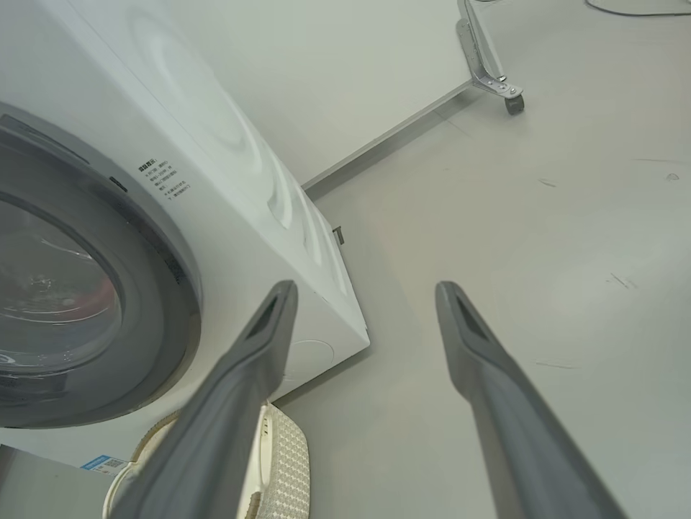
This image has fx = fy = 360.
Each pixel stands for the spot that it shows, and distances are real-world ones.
From the point at (36,122) to the point at (344,455) it is 52.5 cm.
As for the point at (36,122) and the point at (5,374), the farther away is the point at (5,374).
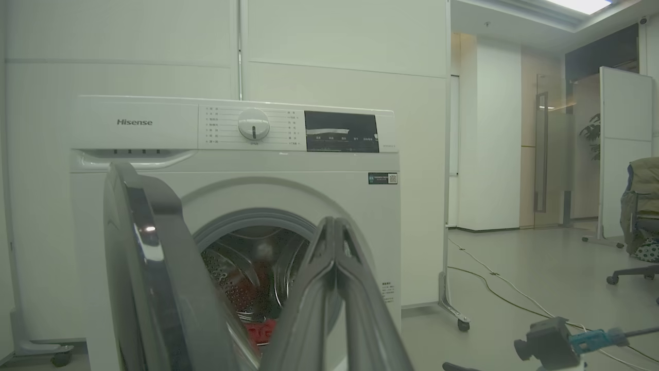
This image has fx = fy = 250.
From the point at (233,197) to the point at (433,172) it is 89.4 cm.
As for the point at (233,197) and the point at (466,310), the farther away is the point at (466,310).
